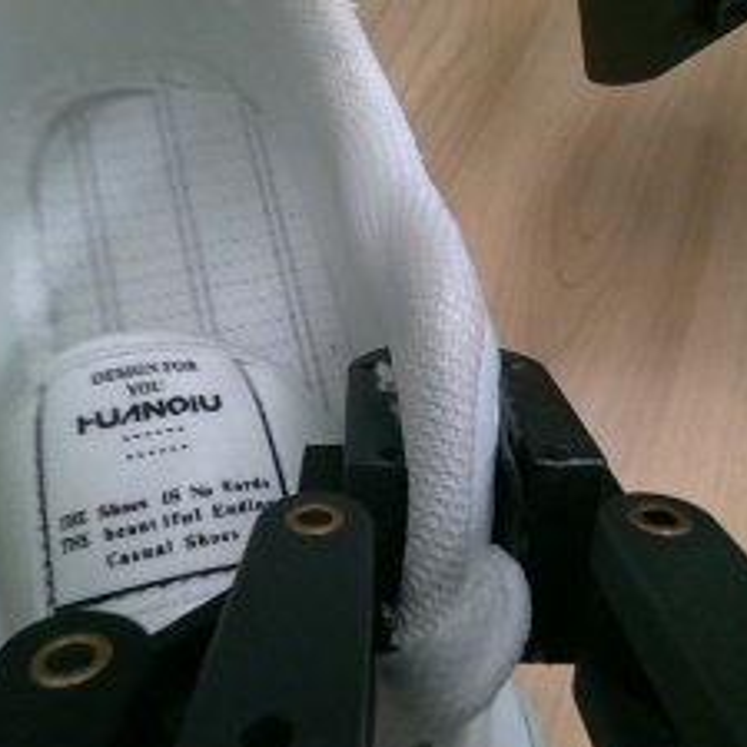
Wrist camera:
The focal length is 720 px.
Checking: how far is the printed insole label from my camera right now?
A. 52 millimeters
B. 157 millimeters
C. 75 millimeters
D. 109 millimeters
Answer:
D
Checking: how far is the sneaker from my camera right now?
A. 75 millimeters
B. 273 millimeters
C. 520 millimeters
D. 144 millimeters
Answer:
D
need width of the printed insole label
A. 36 millimeters
B. 66 millimeters
C. 20 millimeters
Answer:
A
